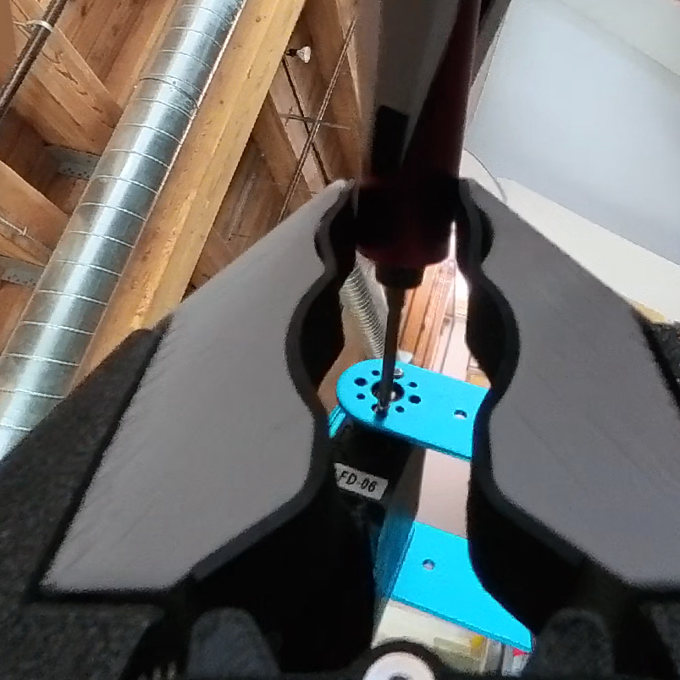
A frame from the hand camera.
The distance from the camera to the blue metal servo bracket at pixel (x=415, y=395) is 6.7 in.
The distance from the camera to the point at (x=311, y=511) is 2.9 in.
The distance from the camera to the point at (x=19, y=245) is 106.4 in.
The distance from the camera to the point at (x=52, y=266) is 103.4 in.
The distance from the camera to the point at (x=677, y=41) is 27.4 in.
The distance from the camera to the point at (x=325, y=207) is 4.7 in.
